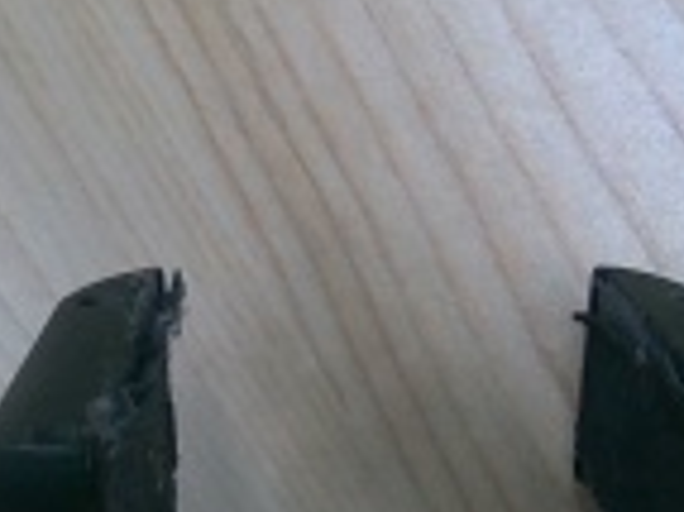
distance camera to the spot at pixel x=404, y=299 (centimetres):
11.9
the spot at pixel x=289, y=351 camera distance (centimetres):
12.0
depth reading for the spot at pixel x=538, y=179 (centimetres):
11.8
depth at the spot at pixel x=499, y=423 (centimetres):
11.4
